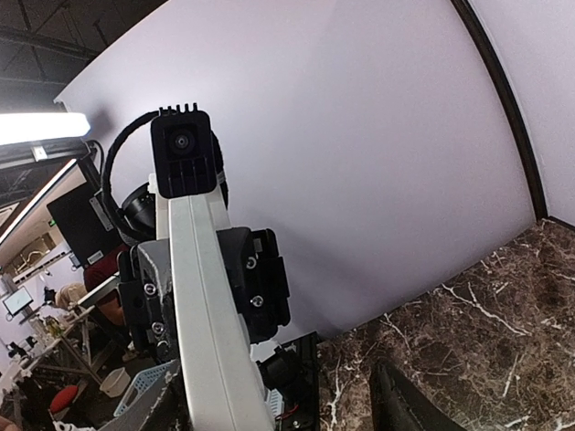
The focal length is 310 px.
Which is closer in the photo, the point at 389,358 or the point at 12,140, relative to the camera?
the point at 12,140

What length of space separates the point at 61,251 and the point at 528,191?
4444 mm

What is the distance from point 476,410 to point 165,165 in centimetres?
53.2

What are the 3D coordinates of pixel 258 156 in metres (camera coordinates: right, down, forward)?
(-0.065, -0.130, 0.684)

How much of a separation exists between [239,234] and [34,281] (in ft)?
12.66

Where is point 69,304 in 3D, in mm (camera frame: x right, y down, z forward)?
(-2359, 967, 2725)

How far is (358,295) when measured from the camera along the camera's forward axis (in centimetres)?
75.7

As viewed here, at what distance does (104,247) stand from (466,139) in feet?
3.38

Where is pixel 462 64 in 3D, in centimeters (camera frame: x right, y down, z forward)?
(41.8, -35.9, 60.8)

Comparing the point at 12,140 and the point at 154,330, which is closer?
the point at 154,330

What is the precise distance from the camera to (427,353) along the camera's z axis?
0.53m

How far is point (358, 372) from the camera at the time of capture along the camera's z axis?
0.59m

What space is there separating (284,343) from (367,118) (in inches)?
24.20

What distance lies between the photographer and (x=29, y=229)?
3.72m

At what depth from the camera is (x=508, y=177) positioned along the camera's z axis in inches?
26.31

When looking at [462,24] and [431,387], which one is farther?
[462,24]

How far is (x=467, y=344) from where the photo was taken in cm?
49.2

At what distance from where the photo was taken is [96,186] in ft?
2.28

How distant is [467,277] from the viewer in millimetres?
661

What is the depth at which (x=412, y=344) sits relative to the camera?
0.58 meters

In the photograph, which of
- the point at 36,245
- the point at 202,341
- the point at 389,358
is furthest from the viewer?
the point at 36,245

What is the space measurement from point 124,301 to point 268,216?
56.0 centimetres

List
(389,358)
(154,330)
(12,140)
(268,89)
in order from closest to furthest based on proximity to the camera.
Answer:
1. (154,330)
2. (12,140)
3. (389,358)
4. (268,89)
